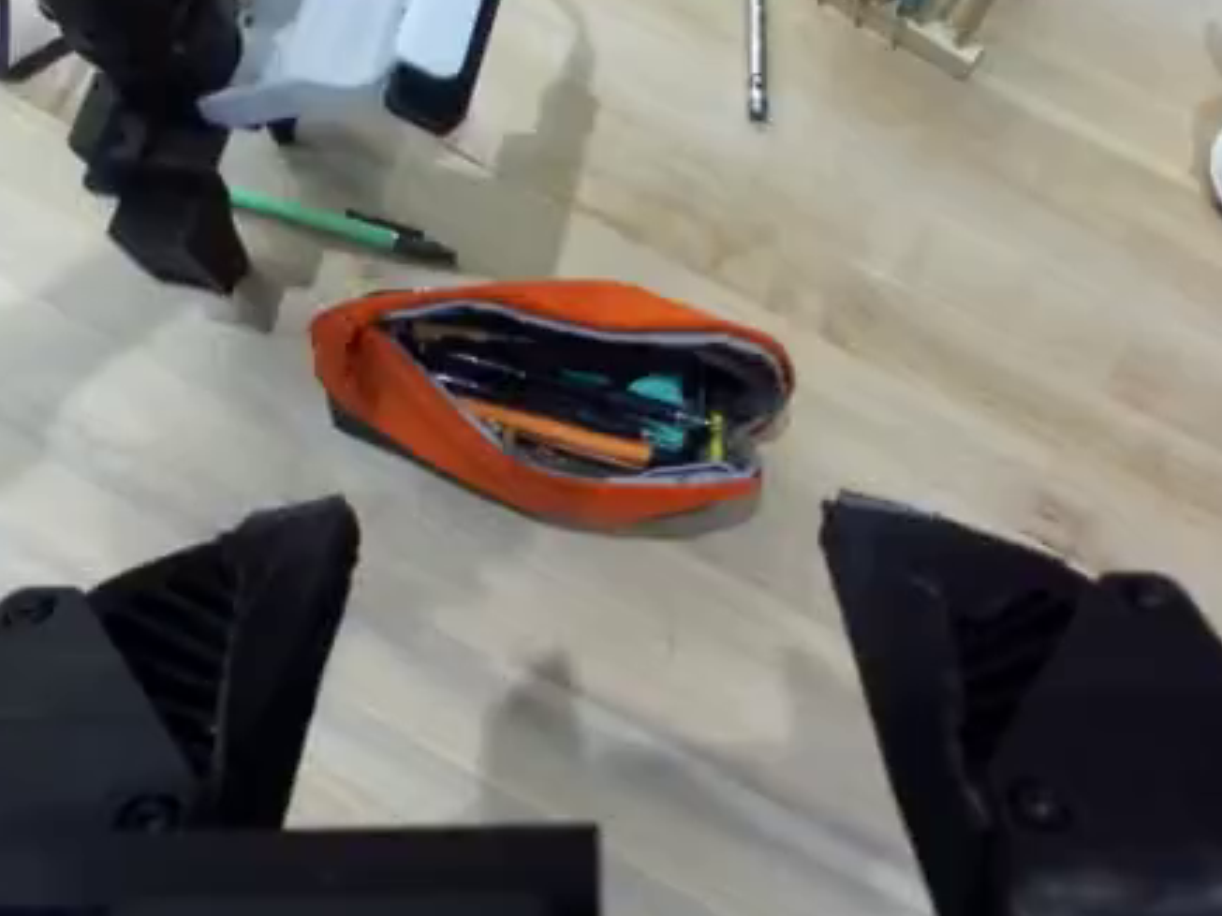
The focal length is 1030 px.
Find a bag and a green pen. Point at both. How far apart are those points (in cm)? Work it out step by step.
Bag: at (585, 397), depth ≈ 50.5 cm
Green pen: at (386, 237), depth ≈ 54.6 cm
Offset across the image ≈ 13.7 cm
Depth offset = 54.6 - 50.5 = 4.1 cm
Distance = sqrt(offset across the image^2 + depth offset^2) = sqrt(13.7^2 + 4.1^2) = 14.3 cm
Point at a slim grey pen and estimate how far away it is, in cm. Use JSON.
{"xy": [754, 77], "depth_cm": 57.6}
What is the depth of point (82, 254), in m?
0.547
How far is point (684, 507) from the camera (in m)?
0.468
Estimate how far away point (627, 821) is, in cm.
49.3
